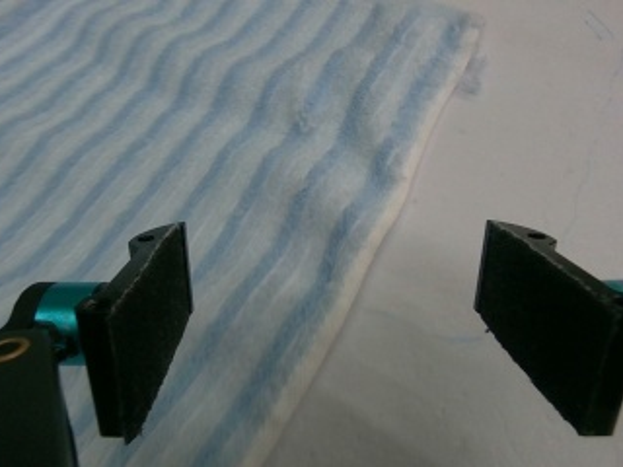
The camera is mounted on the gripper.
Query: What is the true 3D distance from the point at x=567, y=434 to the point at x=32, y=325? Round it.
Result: 13 centimeters
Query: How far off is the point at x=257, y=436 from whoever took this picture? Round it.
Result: 11 centimeters
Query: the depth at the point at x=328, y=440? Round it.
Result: 11 centimeters
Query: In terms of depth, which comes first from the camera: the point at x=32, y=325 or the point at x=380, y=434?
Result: The point at x=32, y=325
